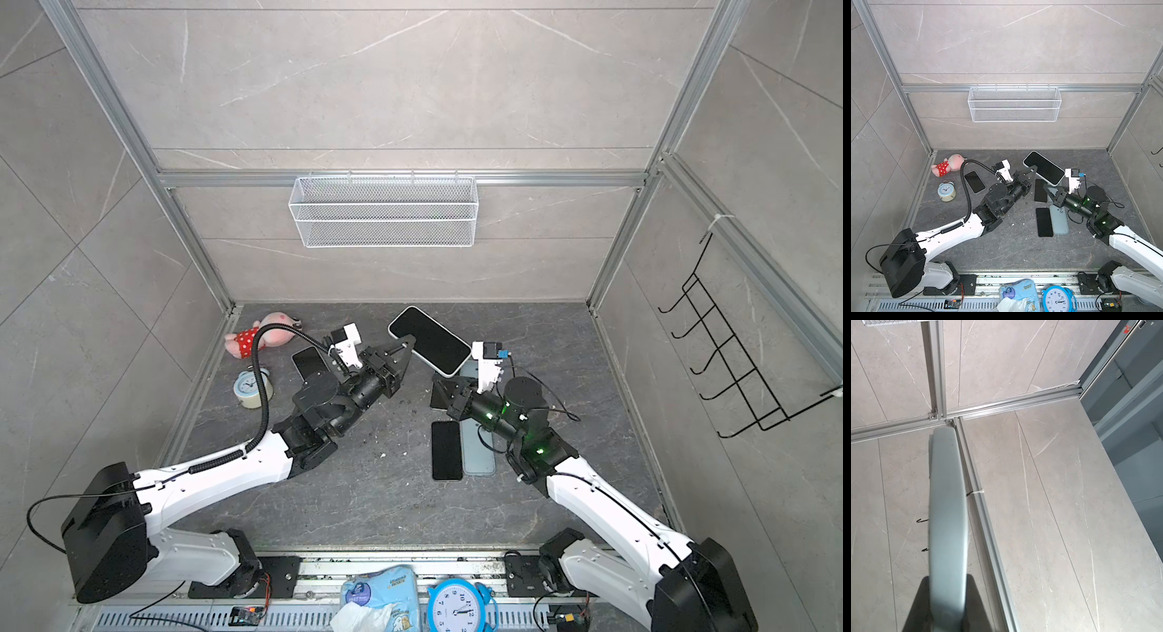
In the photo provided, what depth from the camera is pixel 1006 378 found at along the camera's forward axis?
0.736m

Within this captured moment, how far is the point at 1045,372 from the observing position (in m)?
0.779

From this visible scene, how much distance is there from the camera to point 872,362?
48.0 centimetres

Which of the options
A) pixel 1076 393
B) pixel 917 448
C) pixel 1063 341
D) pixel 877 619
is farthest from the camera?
pixel 1076 393

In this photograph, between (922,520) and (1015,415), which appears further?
(1015,415)

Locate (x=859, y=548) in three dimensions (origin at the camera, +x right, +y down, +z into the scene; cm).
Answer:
(-42.8, 20.3, 59.0)

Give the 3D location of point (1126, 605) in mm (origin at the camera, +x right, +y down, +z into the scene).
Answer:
(301, 319, 723)

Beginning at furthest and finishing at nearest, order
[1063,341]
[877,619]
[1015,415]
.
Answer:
[1015,415] → [1063,341] → [877,619]

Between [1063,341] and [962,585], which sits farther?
[1063,341]

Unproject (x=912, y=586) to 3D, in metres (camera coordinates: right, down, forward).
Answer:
(-0.263, 0.289, 0.600)

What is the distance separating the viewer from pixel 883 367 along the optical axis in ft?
1.663

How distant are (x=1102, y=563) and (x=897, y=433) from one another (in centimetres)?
73.6

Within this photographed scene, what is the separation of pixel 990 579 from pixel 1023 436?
0.447 metres

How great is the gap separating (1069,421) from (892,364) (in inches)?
24.88

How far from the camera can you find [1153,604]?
0.741 metres

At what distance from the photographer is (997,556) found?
656mm

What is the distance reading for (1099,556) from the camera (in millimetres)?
750

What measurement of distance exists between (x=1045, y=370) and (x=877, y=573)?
778mm

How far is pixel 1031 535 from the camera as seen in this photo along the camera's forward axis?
28.45 inches

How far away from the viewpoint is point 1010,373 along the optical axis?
28.19 inches

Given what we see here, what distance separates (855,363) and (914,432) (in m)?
0.305

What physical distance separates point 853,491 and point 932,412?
36.3 cm

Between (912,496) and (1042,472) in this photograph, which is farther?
(1042,472)
